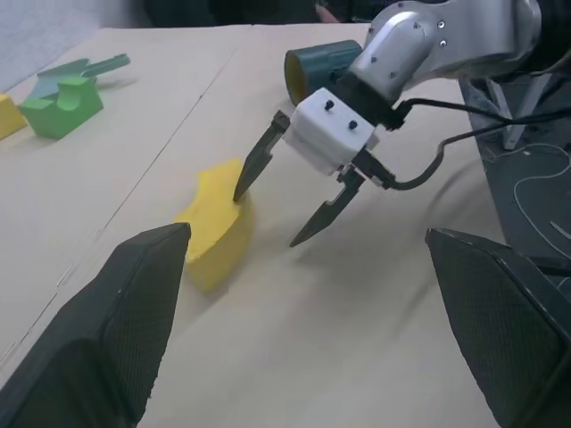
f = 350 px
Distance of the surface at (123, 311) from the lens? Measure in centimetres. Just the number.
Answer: 6.3
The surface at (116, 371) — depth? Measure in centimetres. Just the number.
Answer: 6.0
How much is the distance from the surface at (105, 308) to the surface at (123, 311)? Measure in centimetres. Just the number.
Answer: 0.3
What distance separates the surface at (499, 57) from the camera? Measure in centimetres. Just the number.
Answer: 23.8
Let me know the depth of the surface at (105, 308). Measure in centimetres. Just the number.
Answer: 6.0
